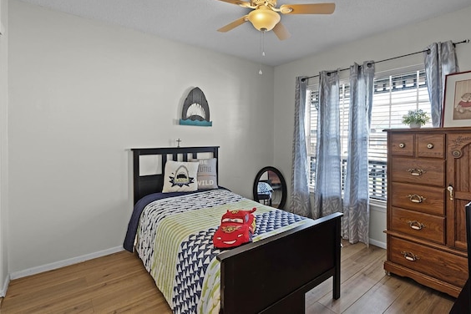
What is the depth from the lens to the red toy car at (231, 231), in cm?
180.7
